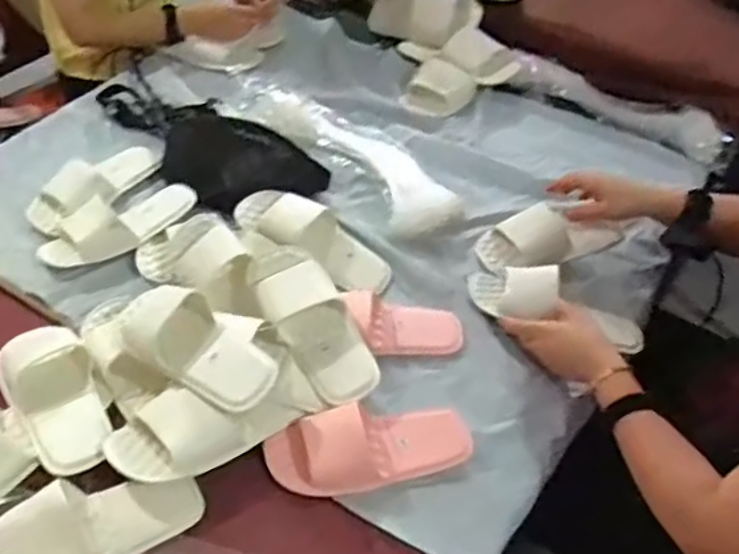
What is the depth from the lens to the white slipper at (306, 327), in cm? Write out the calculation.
Opposite edges: (271, 251), (355, 402)
Physical span across the line of sight: about 21.7 cm
Span in pixels = sqrt((355 - 271)^2 + (402 - 251)^2) = 173 px
Focal length: about 740 px
Distance = focal length * physical span / span in pixels = 740 * 21.7 / 173 = 92.8 cm
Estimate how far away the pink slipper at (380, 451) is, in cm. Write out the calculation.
Opposite edges: (269, 470), (464, 421)
Physical span across the line of sight: about 23.0 cm
Span in pixels = sqrt((464 - 269)^2 + (470 - 421)^2) = 201 px
Distance = focal length * physical span / span in pixels = 740 * 23.0 / 201 = 84.7 cm
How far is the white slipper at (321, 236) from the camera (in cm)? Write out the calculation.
Opposite edges: (245, 197), (388, 284)
Physical span across the line of sight: about 23.6 cm
Span in pixels = sqrt((388 - 245)^2 + (284 - 197)^2) = 167 px
Distance = focal length * physical span / span in pixels = 740 * 23.6 / 167 = 104.6 cm
